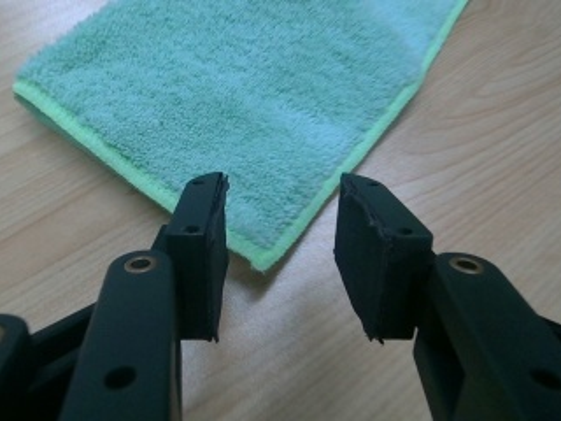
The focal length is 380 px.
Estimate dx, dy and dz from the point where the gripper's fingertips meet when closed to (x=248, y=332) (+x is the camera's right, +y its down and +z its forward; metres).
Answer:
(-0.009, 0.045, 0.017)

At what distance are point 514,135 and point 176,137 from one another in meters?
0.15

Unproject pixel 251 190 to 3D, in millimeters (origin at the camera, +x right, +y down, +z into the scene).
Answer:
(-11, -8, 144)

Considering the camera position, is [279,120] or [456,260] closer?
[456,260]

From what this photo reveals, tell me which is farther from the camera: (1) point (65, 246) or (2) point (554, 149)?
(2) point (554, 149)

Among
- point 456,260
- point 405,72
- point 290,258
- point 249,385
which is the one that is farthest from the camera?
point 405,72

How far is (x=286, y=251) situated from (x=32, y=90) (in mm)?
119

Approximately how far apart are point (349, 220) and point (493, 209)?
8.9 centimetres

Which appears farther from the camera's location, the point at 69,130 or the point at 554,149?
the point at 554,149

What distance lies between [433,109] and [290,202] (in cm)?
8.7

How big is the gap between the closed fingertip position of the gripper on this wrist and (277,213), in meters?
0.03

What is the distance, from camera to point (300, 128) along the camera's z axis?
159 mm

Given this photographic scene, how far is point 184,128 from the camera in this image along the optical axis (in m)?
0.15

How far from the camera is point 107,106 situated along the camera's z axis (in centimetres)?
14.8

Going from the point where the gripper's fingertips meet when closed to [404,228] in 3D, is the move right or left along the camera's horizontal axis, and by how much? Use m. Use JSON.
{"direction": "right", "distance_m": 0.027}

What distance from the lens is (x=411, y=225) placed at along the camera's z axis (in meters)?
0.08

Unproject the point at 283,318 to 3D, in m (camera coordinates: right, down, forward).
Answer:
(0.001, 0.036, 0.129)

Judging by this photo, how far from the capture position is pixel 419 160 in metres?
0.16

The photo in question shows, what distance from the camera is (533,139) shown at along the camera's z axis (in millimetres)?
176

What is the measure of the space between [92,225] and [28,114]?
6.3 cm

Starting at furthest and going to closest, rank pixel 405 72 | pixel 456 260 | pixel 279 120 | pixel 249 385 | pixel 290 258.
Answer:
pixel 405 72, pixel 279 120, pixel 290 258, pixel 249 385, pixel 456 260

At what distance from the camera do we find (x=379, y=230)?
0.264 ft

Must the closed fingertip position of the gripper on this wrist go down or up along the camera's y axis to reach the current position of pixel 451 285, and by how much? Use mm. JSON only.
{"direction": "down", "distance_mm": 18}

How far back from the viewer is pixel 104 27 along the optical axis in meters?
0.16

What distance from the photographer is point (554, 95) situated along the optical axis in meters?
0.19

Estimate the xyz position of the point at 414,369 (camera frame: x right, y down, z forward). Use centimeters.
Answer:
(4.3, 5.1, 12.5)

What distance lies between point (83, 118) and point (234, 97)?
61mm
